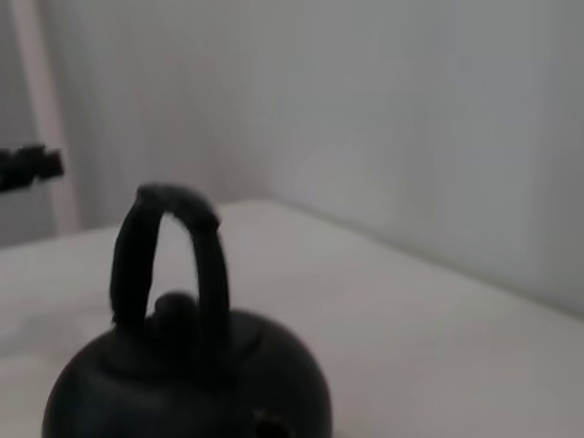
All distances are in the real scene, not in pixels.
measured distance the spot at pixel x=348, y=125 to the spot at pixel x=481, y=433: 0.365m.
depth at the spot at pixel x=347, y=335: 0.569m.
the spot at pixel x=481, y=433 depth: 0.440m.
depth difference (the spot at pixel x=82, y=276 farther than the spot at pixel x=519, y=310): 0.161m.
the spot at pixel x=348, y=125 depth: 0.746m.
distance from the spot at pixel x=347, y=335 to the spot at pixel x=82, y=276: 0.276m.
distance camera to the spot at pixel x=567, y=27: 0.523m.
